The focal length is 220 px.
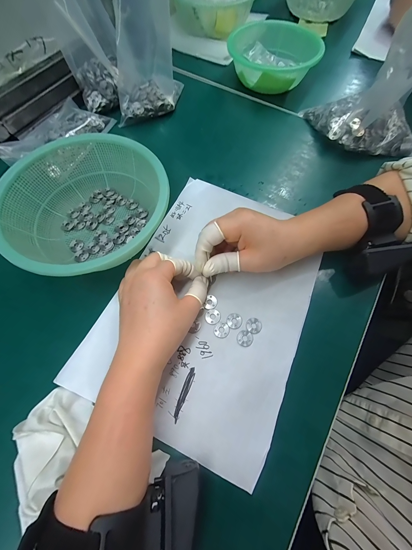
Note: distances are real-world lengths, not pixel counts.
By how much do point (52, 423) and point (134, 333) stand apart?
0.386 ft

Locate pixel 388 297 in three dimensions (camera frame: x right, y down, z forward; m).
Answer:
(0.415, 0.052, 0.498)

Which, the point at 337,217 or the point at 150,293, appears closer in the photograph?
the point at 150,293

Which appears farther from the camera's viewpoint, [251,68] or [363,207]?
[251,68]

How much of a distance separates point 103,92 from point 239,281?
383 mm

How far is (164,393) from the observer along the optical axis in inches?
8.52

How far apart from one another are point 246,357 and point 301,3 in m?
0.795

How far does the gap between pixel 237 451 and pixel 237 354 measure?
0.082 metres

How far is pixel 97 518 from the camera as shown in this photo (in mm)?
131

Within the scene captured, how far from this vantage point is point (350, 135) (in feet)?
1.066

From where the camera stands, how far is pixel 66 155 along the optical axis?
281mm

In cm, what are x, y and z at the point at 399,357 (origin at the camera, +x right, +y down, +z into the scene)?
(26.7, 11.4, 30.2)

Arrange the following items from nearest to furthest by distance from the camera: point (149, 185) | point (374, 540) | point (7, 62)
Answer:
point (374, 540) < point (149, 185) < point (7, 62)

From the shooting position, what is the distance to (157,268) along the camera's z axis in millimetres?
208

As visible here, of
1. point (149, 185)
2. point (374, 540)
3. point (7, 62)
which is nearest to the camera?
point (374, 540)

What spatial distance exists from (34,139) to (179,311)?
372 mm

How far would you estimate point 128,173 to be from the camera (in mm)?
301

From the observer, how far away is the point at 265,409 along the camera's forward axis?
0.208 metres

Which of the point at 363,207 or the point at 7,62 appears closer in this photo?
the point at 363,207

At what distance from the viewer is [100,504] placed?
13.4cm

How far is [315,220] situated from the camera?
23.2 centimetres

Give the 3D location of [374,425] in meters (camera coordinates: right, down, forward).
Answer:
(0.199, 0.178, 0.258)

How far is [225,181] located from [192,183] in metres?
0.051
